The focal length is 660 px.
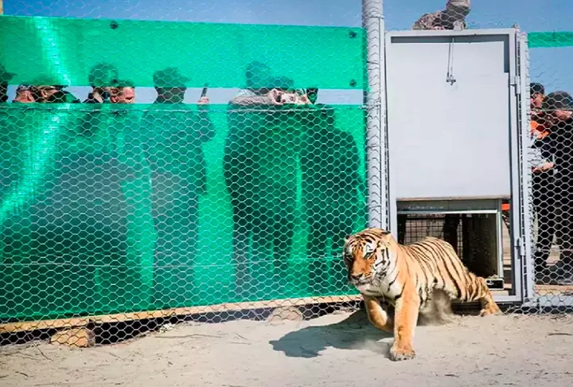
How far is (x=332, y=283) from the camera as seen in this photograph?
18.4 feet

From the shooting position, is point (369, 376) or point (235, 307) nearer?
point (369, 376)

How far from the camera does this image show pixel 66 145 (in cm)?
511

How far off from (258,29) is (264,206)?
4.79 ft

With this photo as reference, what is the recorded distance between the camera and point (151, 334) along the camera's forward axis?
5.22 metres

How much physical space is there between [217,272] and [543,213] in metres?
3.24

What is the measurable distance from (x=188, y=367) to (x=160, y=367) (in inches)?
7.5

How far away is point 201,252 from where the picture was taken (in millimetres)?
5320

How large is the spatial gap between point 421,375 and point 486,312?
181cm

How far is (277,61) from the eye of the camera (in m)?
5.50

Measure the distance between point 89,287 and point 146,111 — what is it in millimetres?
1440

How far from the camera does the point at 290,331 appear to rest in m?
5.23

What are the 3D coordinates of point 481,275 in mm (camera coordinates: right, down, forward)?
(1897, 800, 6426)

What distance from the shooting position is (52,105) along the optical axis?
5074mm

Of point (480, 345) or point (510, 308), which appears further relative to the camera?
point (510, 308)

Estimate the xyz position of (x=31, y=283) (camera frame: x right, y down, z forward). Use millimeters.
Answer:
(-1934, 685, 5020)

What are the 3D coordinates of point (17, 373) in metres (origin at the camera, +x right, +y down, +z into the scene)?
(-1.80, 1.20, 4.41)

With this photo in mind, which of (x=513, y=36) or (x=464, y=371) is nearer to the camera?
(x=464, y=371)

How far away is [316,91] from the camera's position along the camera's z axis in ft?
18.4

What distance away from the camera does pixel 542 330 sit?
17.0 feet

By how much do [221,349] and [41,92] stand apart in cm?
241
